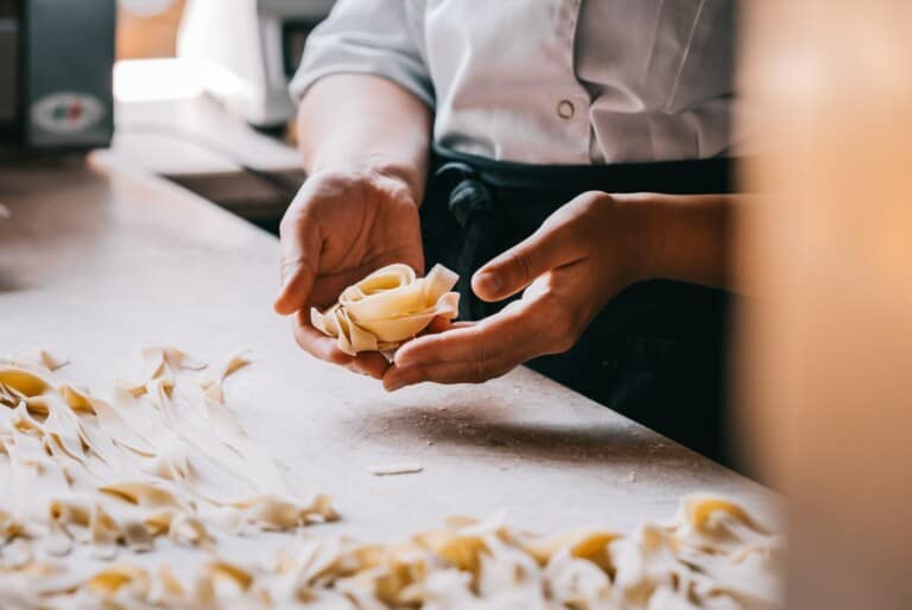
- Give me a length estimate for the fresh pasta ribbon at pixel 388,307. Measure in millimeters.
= 85
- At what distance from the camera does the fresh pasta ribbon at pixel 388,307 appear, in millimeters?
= 1132
